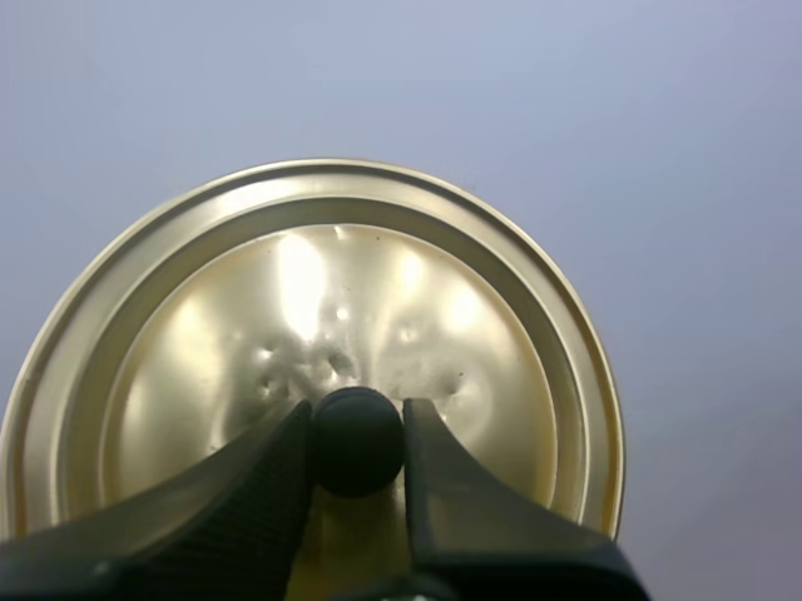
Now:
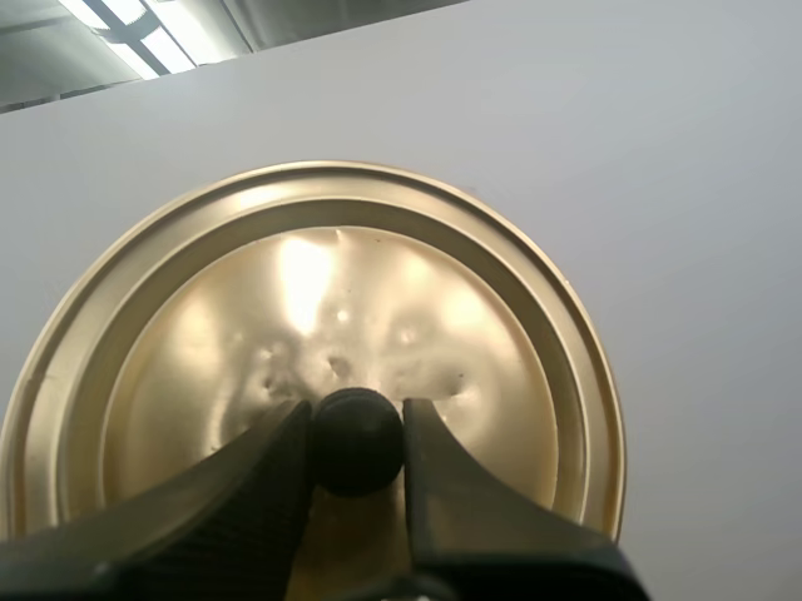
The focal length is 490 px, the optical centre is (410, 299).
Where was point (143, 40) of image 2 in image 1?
out of view
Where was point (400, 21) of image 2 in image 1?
out of view
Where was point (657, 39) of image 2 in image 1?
out of view
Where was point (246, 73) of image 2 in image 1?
out of view
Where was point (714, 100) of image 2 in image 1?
out of view
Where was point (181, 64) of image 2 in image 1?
out of view
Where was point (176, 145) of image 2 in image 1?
out of view
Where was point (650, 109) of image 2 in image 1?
out of view
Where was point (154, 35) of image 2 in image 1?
out of view
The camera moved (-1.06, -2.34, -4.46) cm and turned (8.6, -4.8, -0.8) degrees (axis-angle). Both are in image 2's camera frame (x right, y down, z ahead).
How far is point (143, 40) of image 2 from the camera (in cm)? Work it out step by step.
Match in image 1: out of view, so can't triangulate
Depth by eye ~ 38.8 cm
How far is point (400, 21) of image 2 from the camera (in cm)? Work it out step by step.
Match in image 1: out of view, so can't triangulate
Depth by eye ~ 35.4 cm
